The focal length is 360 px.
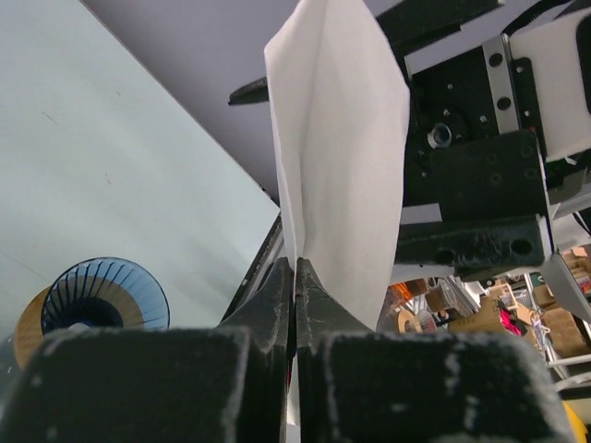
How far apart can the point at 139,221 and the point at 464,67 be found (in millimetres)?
504

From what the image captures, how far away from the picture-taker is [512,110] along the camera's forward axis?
16.9 centimetres

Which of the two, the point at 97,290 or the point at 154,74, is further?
the point at 154,74

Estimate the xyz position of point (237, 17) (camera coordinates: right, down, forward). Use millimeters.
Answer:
(-114, -385, 669)

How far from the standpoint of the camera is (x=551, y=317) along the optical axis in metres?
3.739

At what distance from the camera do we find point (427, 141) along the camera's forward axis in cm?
19.6

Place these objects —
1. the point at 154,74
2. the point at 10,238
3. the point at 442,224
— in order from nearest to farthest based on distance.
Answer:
the point at 442,224
the point at 10,238
the point at 154,74

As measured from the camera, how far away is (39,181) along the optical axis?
474 millimetres

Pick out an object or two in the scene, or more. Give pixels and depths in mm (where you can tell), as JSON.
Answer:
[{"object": "dripper", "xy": [103, 295], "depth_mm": 326}, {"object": "filter", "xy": [336, 157]}]

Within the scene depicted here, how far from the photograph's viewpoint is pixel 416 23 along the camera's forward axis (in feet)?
0.525

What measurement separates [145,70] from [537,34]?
0.710 metres

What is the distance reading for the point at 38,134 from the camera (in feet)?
1.637

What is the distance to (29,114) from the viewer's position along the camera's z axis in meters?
0.501

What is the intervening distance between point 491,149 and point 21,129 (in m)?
0.571

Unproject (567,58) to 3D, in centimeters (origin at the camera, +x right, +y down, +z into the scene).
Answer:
(12.2, -7.5, 16.2)

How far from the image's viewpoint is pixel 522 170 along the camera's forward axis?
168 mm

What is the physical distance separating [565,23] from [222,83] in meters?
0.683
